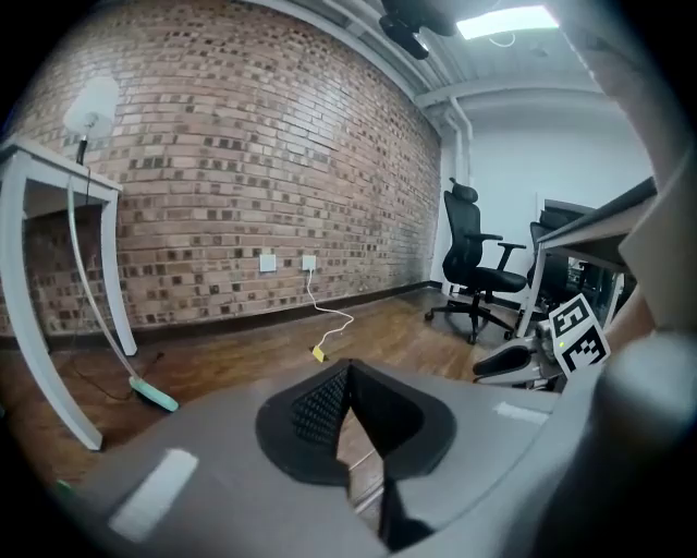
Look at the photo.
delta depth the black office chair at pixel (475, 261) vs the spot at pixel (472, 351)? Write numbers in words.

Forty-two centimetres.

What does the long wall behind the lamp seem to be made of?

Brick

Give the 3D distance separating the black office chair at pixel (475, 261) and the brick wall at pixel (217, 165). Write numbers in words.

One hundred eighty-five centimetres.

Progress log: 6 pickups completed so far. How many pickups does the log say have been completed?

6 pickups

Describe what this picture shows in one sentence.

A wide-angle view of a room with a brick wall, a lamp on a white table, black office chairs and a wooden floor, with part of a gripper in the foreground.

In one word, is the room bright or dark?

Bright

